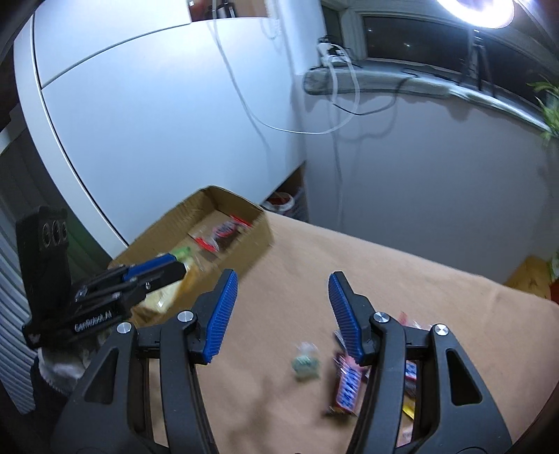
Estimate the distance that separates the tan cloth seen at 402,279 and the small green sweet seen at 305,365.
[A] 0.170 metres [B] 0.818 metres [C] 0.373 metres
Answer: A
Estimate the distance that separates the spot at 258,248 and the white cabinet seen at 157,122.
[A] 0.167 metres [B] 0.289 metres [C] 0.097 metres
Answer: B
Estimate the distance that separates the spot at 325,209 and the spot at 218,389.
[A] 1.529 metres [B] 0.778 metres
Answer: B
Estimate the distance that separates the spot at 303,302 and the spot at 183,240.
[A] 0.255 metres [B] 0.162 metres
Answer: A
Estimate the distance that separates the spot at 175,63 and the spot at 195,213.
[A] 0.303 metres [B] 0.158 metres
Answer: A
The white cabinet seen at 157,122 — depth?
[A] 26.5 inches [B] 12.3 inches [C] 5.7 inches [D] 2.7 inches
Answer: B
